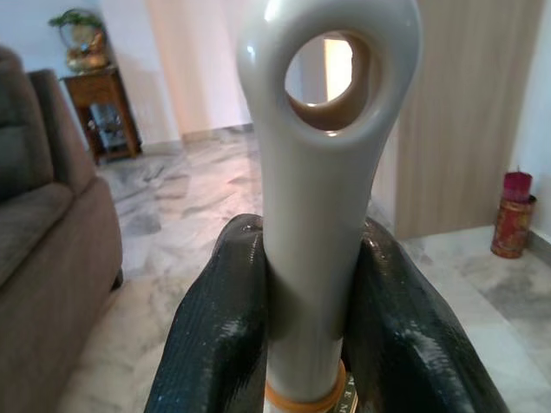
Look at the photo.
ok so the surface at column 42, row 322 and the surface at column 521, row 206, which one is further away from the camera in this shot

The surface at column 521, row 206

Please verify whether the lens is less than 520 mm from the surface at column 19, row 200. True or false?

False

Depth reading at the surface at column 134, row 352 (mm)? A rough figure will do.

About 1082 mm

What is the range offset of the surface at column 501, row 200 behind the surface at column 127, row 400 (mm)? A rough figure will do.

About 238 mm

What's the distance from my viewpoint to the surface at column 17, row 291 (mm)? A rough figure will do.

About 826 mm

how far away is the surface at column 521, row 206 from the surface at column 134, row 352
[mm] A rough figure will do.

About 1310 mm

